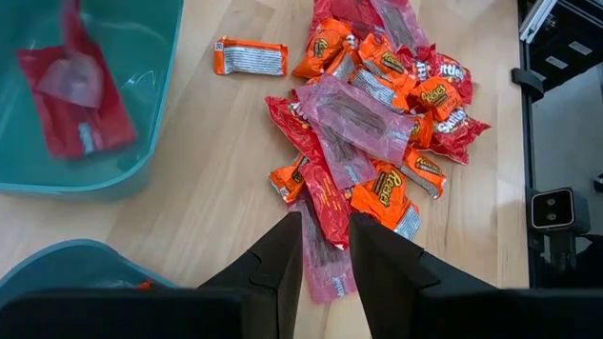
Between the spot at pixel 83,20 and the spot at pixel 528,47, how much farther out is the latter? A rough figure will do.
0.22 m
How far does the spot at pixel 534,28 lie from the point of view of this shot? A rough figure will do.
0.51 m
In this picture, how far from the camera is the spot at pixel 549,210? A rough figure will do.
0.35 m
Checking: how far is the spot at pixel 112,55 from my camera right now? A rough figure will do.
0.29 m
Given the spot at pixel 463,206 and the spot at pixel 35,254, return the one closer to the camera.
the spot at pixel 35,254
